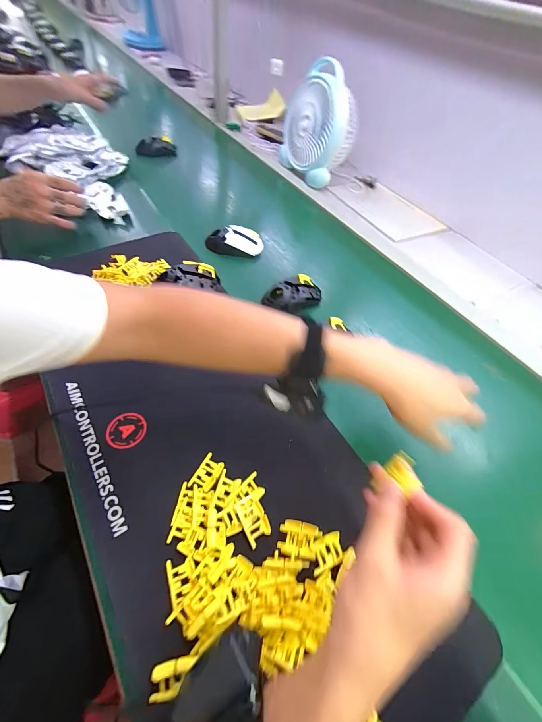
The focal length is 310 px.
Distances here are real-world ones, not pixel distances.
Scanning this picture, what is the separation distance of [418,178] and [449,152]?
0.103 metres

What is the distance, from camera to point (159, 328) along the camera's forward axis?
0.266m

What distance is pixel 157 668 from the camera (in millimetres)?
255

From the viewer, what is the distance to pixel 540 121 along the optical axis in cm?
75.3

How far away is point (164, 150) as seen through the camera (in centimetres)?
93.3

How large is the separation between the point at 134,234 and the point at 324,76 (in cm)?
63.5

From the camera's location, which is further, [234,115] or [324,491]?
[234,115]

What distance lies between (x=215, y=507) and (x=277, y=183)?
0.936m

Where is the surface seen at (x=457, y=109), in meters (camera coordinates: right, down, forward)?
(0.523, -0.707, 0.858)

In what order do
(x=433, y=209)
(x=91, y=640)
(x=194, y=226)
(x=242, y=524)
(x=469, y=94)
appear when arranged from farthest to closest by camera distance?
(x=194, y=226)
(x=433, y=209)
(x=469, y=94)
(x=91, y=640)
(x=242, y=524)

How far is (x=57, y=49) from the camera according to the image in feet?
4.316

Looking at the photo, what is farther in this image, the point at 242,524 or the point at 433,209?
the point at 433,209

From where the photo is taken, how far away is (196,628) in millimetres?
265

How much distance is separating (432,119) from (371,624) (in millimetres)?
1206

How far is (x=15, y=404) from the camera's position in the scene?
3.371 ft

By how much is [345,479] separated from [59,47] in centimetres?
204.6

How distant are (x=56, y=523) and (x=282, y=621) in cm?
34.7

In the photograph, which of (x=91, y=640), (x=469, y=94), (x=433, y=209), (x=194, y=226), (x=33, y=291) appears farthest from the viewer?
(x=194, y=226)

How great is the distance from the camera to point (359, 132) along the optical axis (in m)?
0.973

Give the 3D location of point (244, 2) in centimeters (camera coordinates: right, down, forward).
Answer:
(-9.2, -126.6, 108.0)

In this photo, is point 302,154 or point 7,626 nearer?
point 7,626

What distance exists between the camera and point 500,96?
0.779 metres

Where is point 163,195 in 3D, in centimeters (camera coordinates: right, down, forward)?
(-37.0, -57.0, 105.2)
